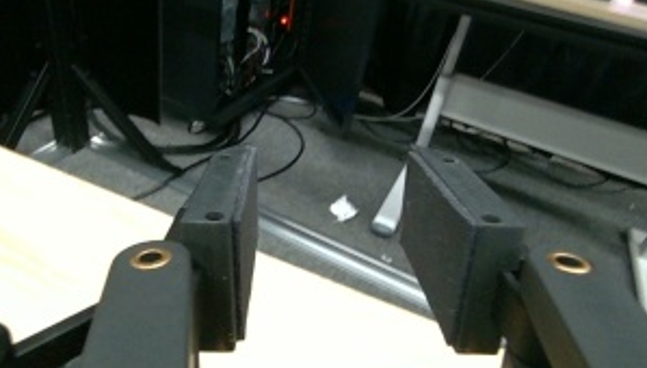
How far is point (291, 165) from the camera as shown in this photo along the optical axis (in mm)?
1600

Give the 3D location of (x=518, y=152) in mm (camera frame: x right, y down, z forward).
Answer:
(768, -126, 1911)

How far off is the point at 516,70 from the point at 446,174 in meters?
1.815

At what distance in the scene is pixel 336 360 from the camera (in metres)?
0.354

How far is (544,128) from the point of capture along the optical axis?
1472 millimetres

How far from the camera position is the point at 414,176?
10.1 cm

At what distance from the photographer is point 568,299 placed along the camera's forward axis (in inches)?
2.52

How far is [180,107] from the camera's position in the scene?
1555mm

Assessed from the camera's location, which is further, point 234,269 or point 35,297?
point 35,297

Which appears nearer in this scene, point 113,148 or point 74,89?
point 74,89

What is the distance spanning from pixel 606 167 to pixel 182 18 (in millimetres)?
1350

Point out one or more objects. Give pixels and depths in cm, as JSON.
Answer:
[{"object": "white-legged desk", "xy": [572, 1], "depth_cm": 91.9}]

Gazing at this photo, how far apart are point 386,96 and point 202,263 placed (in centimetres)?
196.2

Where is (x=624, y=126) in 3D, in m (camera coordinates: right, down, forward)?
(0.860, -0.166, 1.393)

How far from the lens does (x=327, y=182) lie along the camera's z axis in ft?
5.108

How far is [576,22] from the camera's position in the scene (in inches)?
31.05

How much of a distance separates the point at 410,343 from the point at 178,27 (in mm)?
1281
